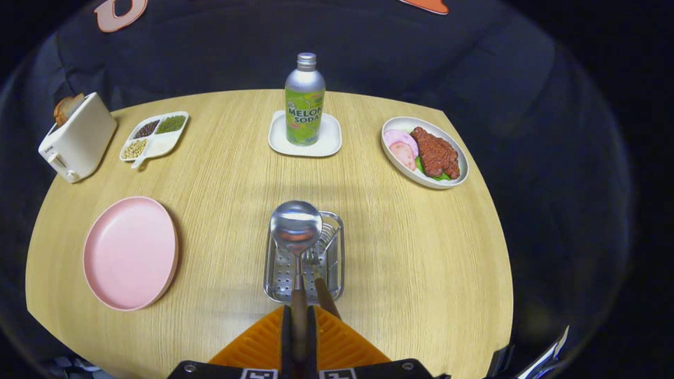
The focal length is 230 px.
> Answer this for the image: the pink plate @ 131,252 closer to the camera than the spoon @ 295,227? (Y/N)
N
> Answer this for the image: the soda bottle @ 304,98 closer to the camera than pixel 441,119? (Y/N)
Y
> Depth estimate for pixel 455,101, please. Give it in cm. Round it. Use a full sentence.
The z-distance from the camera to pixel 455,101 is 66cm.
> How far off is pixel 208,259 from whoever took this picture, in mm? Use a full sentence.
The camera is separated from pixel 208,259 by 279mm.
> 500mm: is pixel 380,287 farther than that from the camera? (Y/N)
N
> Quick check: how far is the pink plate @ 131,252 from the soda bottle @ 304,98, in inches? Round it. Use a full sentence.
The real-world distance between the pink plate @ 131,252 and the soda bottle @ 304,98 is approximately 16in.
